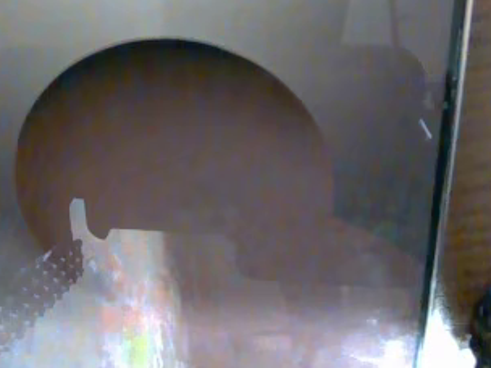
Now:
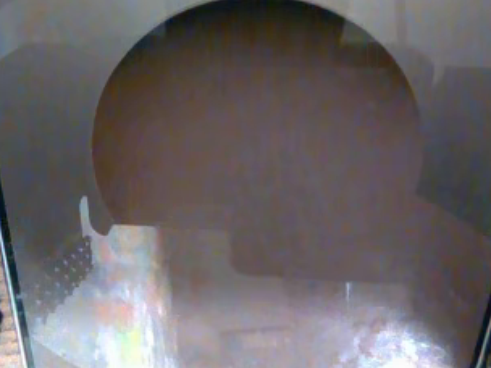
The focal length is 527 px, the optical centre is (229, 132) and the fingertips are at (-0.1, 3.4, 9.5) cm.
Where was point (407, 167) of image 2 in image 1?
[321, 188]
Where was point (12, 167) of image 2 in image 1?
out of view
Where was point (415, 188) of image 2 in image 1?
[332, 210]
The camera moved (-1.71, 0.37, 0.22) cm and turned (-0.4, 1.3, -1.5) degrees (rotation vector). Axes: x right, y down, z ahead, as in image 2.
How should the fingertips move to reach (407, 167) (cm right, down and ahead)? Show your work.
Match in image 1: (321, 188)
Lens distortion: small
With the camera's turn undone = (321, 188) rotated by (0.4, -1.3, 1.5) degrees = (307, 186)
Disparity in x = 307 - 407 = -100 px
Pixels from centre = 307 - 229 = 78 px
Depth = (focal length * move right - pixels from centre * move ahead) / disparity = (527 * (-1.71) - 78 * 0.22) / (-100) = (-901.17 - 17.16) / (-100) = -918.33 / (-100) = 9.2 cm
Right of the camera = (x - centre x) * depth / focal length = (407 - 229) * 9.2 / 527 = 3.1 cm
Down from the camera = (y - centre y) * depth / focal length = (167 - 132) * 9.2 / 527 = 0.6 cm
From the fingertips = (right, down, depth) - fingertips = (3.1, 0.6, 9.2) - (-0.1, 3.4, 9.5) = (3.2, -2.8, -0.3) cm
If I closed now, would that point be between the fingertips? no
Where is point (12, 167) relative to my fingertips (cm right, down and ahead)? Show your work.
Match in image 1: out of view, so can't triangulate
Depth by eye ~ 8.4 cm
Right of the camera = (x - centre x) * depth / focal length = (12 - 229) * 8.4 / 527 = -3.5 cm
Down from the camera = (y - centre y) * depth / focal length = (167 - 132) * 8.4 / 527 = 0.6 cm
From the fingertips = (right, down, depth) - fingertips = (-3.5, 0.6, 8.4) - (-0.1, 3.4, 9.5) = (-3.4, -2.8, -1.1) cm
If I closed now, would that point be between the fingertips? no
